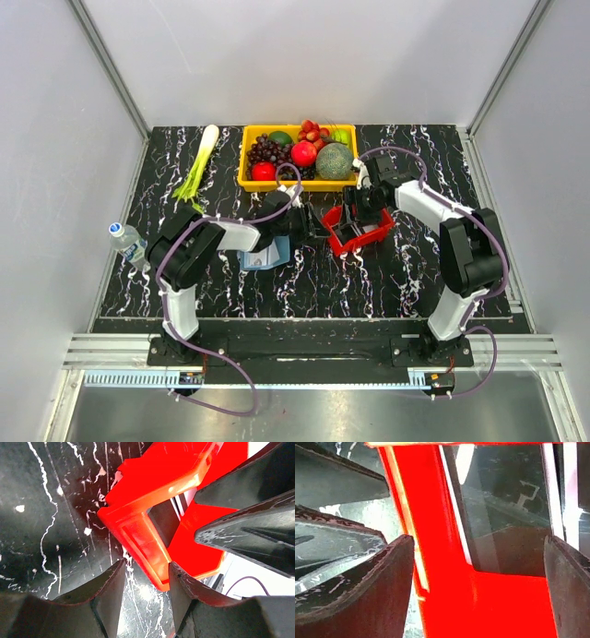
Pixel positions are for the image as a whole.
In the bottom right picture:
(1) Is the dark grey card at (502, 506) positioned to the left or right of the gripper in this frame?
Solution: In the photo, the dark grey card at (502, 506) is found to the right of the gripper.
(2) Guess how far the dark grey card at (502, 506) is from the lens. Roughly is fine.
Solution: The range from the camera to the dark grey card at (502, 506) is 7 in.
